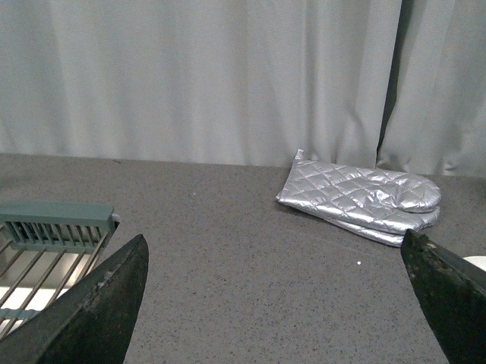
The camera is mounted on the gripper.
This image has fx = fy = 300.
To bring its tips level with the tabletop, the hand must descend 25.7 cm.
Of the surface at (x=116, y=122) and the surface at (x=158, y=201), the surface at (x=158, y=201) is lower.
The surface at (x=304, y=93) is 16.2 cm above the tabletop.
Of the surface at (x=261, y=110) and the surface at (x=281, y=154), the surface at (x=281, y=154) is lower.
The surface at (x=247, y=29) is 26.8 cm above the tabletop.
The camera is 32.8 cm above the tabletop.
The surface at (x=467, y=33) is 27.6 cm above the tabletop.
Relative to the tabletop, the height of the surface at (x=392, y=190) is 3.9 cm.
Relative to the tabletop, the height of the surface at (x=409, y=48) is 25.3 cm.
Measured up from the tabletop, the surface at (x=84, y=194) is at 0.0 cm.
